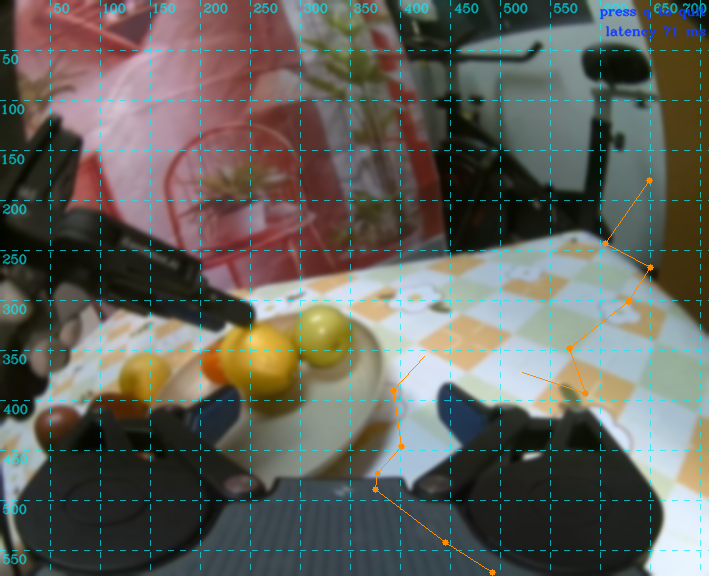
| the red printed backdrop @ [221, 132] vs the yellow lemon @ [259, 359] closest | the yellow lemon |
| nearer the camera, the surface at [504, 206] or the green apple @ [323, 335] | the green apple @ [323, 335] |
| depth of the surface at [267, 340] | 230 millimeters |
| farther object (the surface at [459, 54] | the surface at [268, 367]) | the surface at [459, 54] |
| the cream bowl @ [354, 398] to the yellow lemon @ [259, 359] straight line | 70 millimeters |
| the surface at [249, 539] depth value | 43 millimeters |
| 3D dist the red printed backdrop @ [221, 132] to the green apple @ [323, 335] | 813 millimeters |
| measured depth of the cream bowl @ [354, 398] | 221 millimeters |
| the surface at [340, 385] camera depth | 240 millimeters |
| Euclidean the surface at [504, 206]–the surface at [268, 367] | 1111 millimeters |
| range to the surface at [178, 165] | 767 millimeters |
